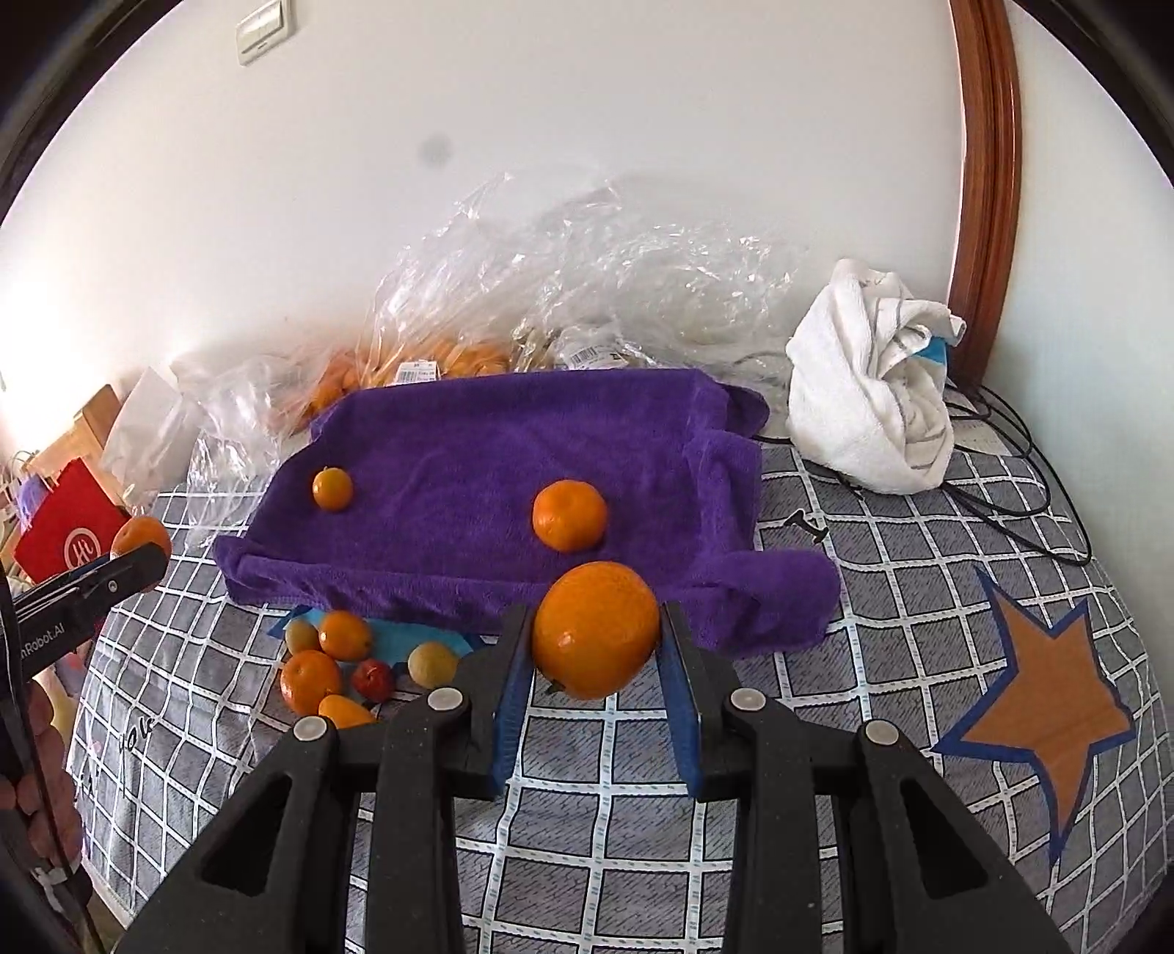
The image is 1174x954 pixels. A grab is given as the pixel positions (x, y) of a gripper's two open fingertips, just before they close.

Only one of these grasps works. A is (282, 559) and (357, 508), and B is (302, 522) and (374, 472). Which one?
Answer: B

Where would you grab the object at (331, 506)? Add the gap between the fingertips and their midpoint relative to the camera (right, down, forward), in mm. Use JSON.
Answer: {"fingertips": [[316, 514], [362, 484]], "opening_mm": 46, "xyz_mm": [-201, -1, 314]}

